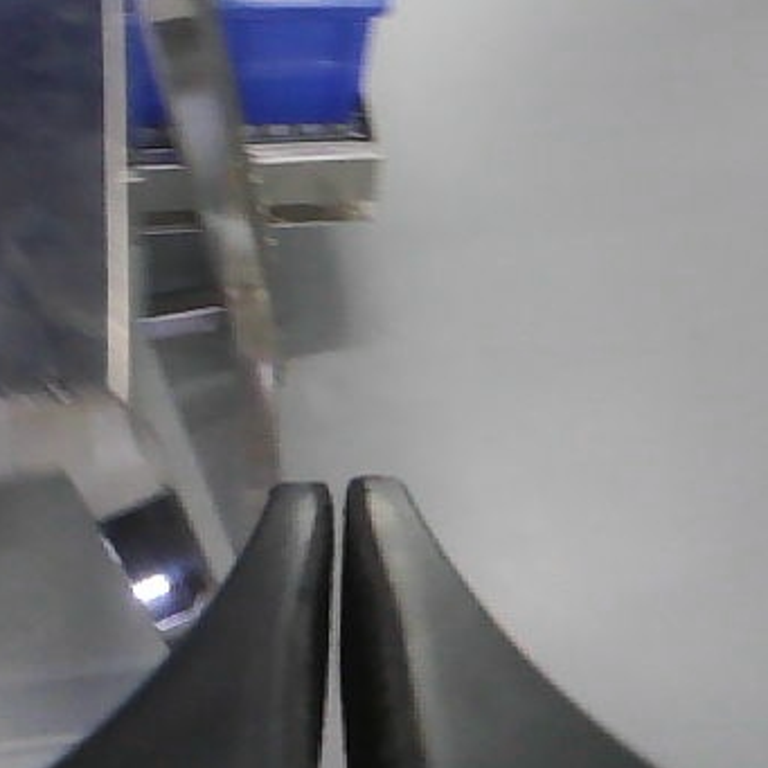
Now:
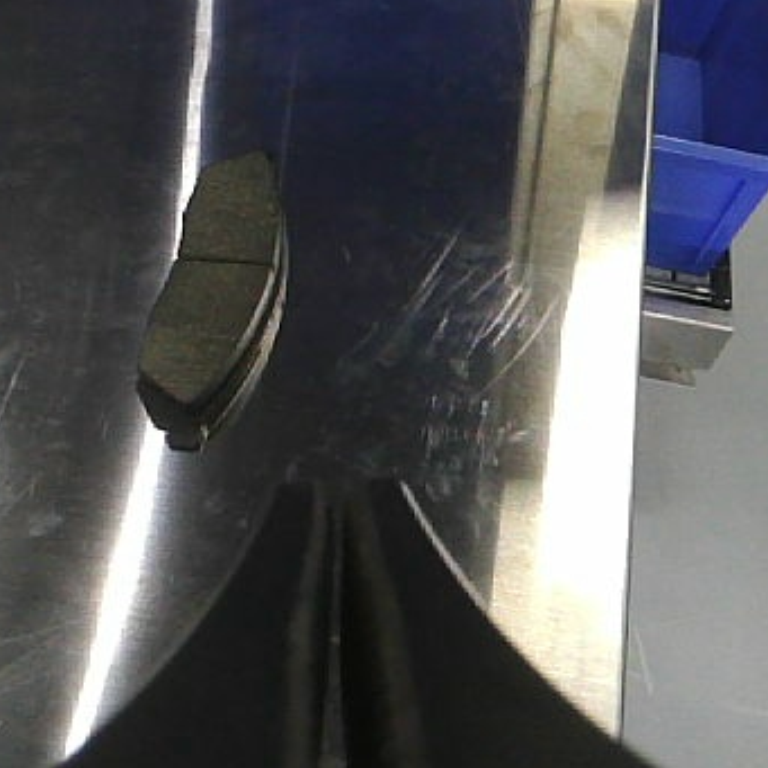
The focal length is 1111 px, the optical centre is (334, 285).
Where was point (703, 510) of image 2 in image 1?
[405, 321]
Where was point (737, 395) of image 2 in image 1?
[412, 223]
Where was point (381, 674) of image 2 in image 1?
on the gripper
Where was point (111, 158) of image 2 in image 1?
out of view
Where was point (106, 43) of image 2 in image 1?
out of view
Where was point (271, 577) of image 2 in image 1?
on the gripper
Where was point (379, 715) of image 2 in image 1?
on the gripper
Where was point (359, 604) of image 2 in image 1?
on the gripper
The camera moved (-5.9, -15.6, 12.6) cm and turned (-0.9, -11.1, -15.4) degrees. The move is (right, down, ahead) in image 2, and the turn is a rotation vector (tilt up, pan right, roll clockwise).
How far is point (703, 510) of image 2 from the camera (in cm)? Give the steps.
Match in image 1: (405, 321)
Lens distortion: small
Corrected for the turn = (405, 321) rotated by (0.9, 11.1, 15.4) degrees = (614, 352)
Disparity in y = 352 - 510 = -158 px
Pixels from centre = 352 - 285 = 67 px
Depth = (focal length * move down - pixels from centre * move ahead) / disparity = (1111 * (-15.6) - 67 * 12.6) / (-158) = (-17331.6 - 844.2) / (-158) = -18175.8 / (-158) = 115.0 cm
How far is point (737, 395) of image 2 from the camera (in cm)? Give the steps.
Match in image 1: (412, 223)
Lens distortion: small
Corrected for the turn = (412, 223) rotated by (0.9, 11.1, 15.4) degrees = (648, 256)
Disparity in y = 256 - 395 = -139 px
Pixels from centre = 256 - 285 = -29 px
Depth = (focal length * move down - pixels from centre * move ahead) / disparity = (1111 * (-15.6) - (-29) * 12.6) / (-139) = (-17331.6 - (-365.4)) / (-139) = -16966.2 / (-139) = 122.1 cm
